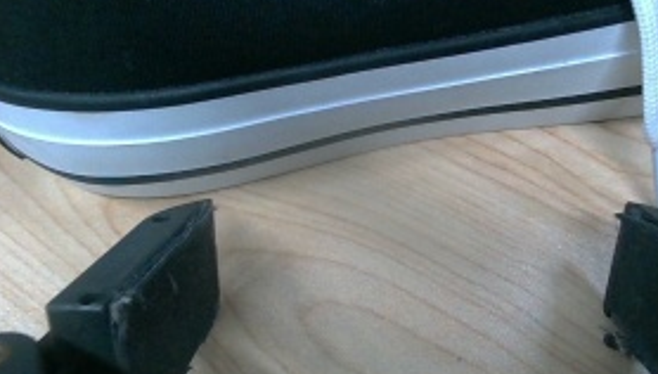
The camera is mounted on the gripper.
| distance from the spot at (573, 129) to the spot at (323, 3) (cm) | 8.5 |
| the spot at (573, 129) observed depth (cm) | 14.7 |
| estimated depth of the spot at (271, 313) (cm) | 13.0 |
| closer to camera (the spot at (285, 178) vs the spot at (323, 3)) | spot at (323, 3) |
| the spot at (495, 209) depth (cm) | 13.7 |
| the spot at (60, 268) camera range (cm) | 14.4 |
